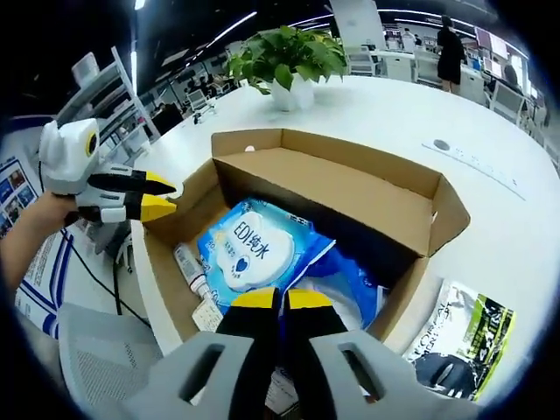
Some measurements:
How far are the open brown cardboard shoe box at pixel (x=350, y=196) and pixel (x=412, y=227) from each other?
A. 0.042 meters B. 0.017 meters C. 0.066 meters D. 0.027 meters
C

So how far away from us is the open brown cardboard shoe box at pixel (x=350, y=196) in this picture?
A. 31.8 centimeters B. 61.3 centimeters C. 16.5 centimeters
C

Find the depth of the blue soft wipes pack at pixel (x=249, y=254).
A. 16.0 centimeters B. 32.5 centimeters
A

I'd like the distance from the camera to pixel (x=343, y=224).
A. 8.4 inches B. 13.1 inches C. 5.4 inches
C

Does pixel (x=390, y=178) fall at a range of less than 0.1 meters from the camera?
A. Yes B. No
B

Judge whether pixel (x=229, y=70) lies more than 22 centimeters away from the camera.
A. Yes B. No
A

